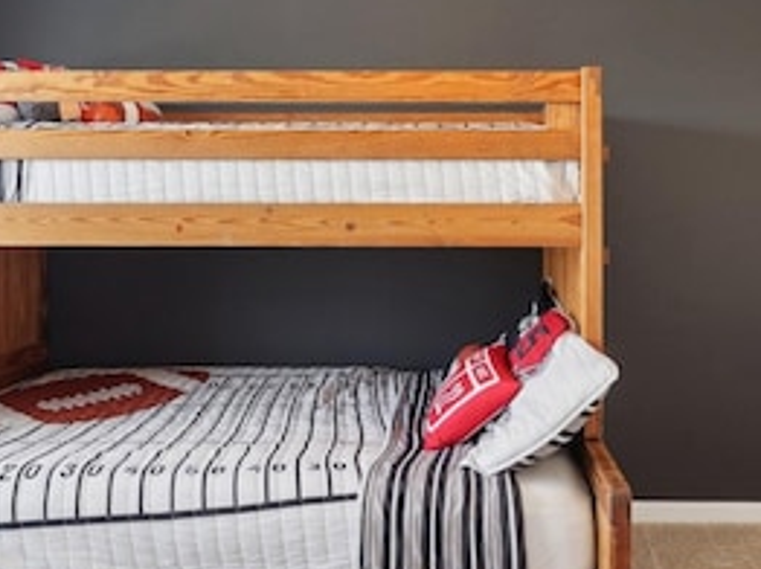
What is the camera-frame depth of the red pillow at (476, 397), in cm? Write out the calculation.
Opposite edges: (504, 345), (430, 451)
Real size across the line of sight ≈ 30.8 cm
Size in pixels = √((504 − 430)² + (451 − 345)²) = 129 px
Focal length ≈ 870 px
Depth = focal length × real size ÷ size in pixels = 870 × 30.8 ÷ 129 = 207.7 cm
